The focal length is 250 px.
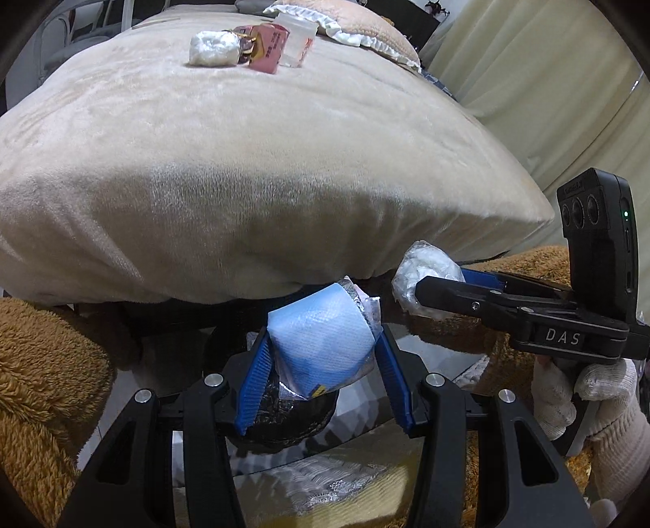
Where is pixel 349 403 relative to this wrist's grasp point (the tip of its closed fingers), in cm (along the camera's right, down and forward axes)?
(5.6, 28.8, 42.4)

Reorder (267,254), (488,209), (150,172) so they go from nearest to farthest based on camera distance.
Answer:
(150,172) < (267,254) < (488,209)

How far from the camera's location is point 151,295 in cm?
18.9

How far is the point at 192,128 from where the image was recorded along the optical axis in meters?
0.130

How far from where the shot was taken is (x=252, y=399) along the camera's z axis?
0.256 feet

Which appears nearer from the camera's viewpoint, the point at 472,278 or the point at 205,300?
the point at 472,278

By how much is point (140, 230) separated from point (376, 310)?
152mm

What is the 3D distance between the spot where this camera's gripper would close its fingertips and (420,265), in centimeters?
7.8

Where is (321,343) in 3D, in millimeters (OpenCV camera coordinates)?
(-2, 30, 102)

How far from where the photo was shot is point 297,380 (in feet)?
0.349

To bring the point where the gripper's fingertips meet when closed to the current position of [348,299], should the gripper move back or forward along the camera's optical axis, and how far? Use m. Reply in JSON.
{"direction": "back", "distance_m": 0.023}

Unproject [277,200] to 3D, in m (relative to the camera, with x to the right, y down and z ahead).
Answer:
(-0.034, -0.049, 0.165)

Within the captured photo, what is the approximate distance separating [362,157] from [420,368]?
0.176 metres

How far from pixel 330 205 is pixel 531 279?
6.76 inches

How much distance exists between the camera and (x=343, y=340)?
4.01 inches

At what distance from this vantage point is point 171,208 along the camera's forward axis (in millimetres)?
132

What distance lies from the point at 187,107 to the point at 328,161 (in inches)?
4.72

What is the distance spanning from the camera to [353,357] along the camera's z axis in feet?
0.340

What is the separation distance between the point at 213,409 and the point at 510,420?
90 mm

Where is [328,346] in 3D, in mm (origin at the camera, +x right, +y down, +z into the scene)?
(1, 31, 102)

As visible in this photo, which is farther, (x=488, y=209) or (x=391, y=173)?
(x=488, y=209)

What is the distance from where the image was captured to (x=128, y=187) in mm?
107

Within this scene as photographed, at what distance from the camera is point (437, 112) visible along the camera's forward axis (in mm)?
400

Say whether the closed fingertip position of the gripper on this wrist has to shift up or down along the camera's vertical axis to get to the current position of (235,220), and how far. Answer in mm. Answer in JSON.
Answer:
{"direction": "up", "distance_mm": 70}

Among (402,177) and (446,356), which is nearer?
(402,177)

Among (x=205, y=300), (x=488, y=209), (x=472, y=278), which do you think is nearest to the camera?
(x=472, y=278)
